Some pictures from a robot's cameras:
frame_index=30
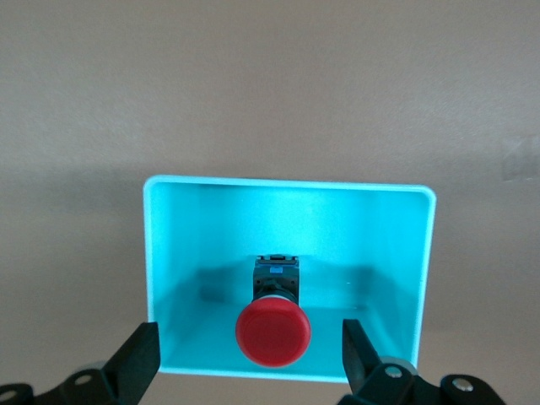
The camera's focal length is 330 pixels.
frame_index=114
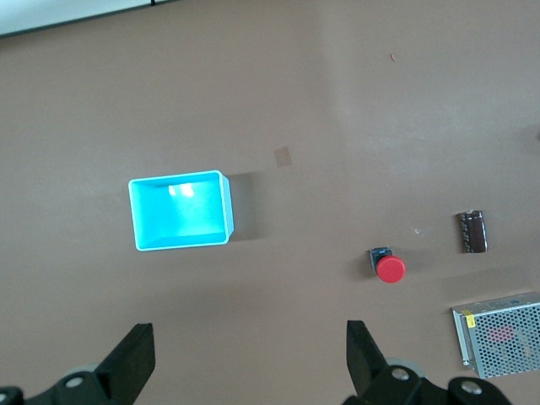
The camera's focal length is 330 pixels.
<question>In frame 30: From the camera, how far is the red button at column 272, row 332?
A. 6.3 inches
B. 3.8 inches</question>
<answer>A. 6.3 inches</answer>
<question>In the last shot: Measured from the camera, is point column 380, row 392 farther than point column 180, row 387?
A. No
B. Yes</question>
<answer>A. No</answer>
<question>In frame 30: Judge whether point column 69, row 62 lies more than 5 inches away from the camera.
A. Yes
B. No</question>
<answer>A. Yes</answer>
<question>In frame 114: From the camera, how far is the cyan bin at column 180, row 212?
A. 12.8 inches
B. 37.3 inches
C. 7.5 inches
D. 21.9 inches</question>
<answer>D. 21.9 inches</answer>
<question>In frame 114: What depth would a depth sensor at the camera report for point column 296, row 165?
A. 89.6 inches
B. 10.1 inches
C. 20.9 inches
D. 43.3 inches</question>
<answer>C. 20.9 inches</answer>
